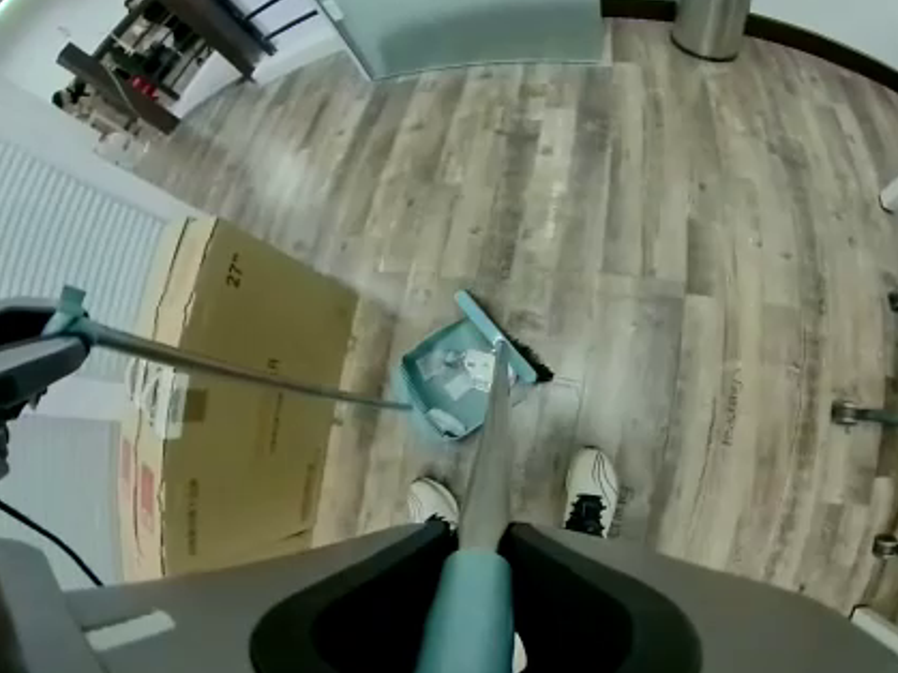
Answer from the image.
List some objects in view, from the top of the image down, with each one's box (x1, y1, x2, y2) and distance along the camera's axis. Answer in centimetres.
- cardboard box: [120, 221, 356, 581], 50.9 cm
- white shoe: [564, 448, 619, 538], 59.2 cm
- white shoe: [407, 478, 459, 529], 69.4 cm

